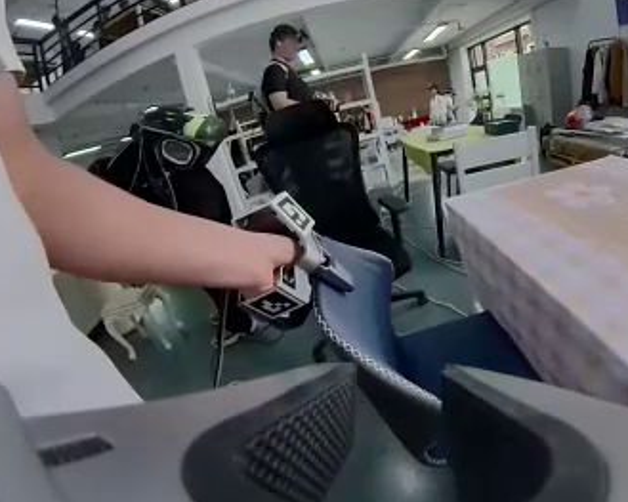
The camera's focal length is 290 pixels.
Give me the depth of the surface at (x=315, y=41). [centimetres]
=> 417.5 centimetres
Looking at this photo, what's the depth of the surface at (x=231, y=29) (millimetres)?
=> 2897 millimetres
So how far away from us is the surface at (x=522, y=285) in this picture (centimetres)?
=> 40.9 centimetres
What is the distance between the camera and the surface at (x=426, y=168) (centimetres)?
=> 159.8 centimetres
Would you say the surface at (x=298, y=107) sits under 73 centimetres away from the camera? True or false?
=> false
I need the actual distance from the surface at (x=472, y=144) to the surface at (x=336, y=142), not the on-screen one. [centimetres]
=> 66.9 centimetres
